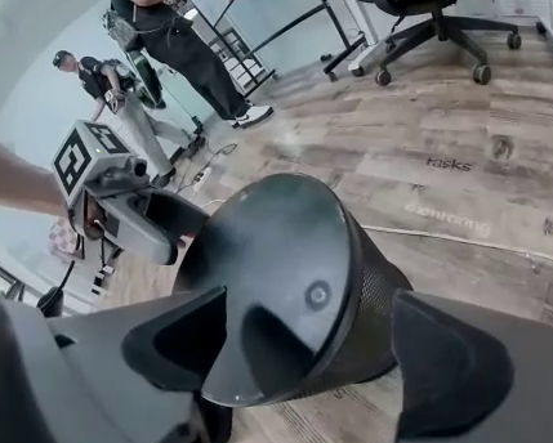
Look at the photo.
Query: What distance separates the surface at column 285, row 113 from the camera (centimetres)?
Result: 105.0 cm
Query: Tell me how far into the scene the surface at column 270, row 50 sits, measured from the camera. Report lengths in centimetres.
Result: 159.2 cm
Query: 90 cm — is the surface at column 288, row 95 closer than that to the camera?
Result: No
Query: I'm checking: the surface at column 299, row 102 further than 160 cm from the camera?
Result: No
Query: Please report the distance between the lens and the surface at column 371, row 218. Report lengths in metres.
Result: 0.390 m
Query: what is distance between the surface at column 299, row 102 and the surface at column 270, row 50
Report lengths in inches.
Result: 47.5 in
